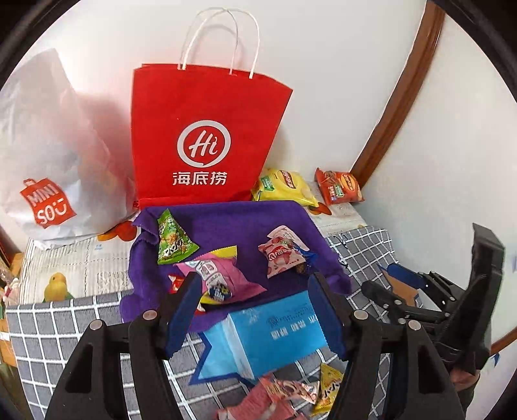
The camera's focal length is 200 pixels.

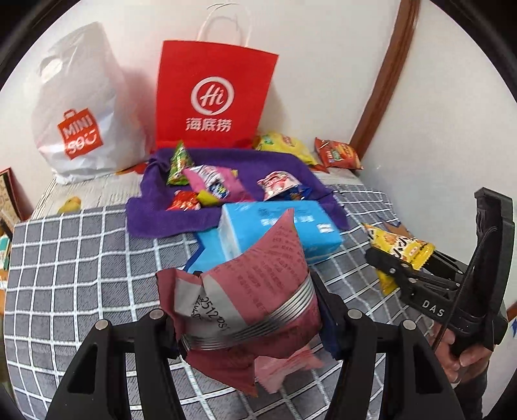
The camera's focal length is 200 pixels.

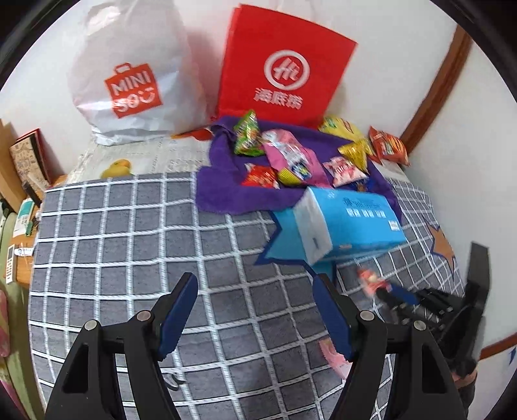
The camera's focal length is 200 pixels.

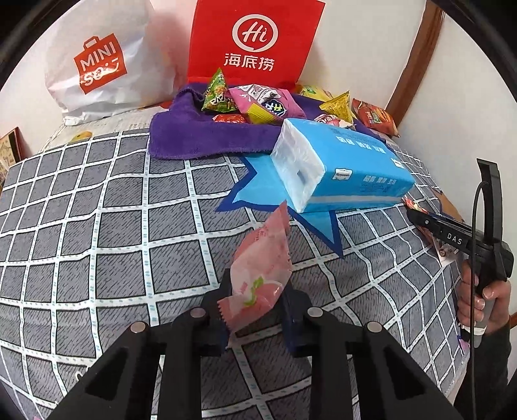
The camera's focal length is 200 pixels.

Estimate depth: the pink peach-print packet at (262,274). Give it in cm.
8.5
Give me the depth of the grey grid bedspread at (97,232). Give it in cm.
11.9
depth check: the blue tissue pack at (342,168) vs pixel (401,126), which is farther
pixel (401,126)
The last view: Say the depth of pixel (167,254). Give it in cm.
12.7
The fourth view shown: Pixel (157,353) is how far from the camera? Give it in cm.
6.1
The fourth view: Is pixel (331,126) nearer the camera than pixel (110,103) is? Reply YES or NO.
YES
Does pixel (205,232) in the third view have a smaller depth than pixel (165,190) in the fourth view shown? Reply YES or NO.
NO
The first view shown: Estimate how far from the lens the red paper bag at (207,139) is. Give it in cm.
27.7
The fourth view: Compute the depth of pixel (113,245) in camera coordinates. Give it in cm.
11.8
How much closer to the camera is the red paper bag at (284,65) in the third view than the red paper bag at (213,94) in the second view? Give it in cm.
5.3
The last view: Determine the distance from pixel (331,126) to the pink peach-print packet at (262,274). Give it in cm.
18.2
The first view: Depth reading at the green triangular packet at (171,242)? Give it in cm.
28.2
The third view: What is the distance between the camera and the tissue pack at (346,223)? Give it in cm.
21.5
